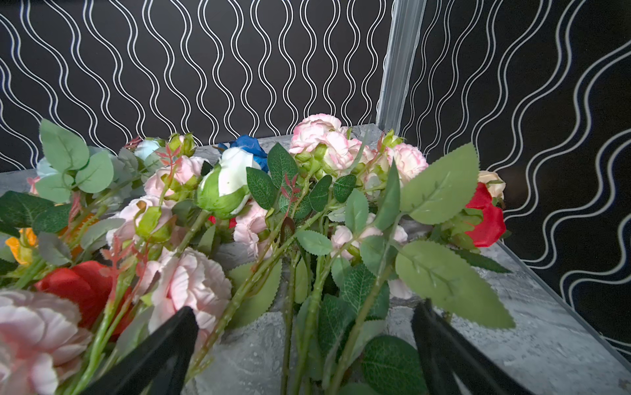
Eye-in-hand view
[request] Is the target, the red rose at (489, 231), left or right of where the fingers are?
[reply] Right
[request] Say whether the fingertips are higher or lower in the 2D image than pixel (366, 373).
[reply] Higher
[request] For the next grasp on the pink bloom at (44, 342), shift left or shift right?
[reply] Left
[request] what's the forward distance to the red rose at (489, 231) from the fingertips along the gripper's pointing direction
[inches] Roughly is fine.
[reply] 5 in
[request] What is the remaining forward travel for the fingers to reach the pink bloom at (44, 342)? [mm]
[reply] 8 mm
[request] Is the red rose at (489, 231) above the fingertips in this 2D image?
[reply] Yes
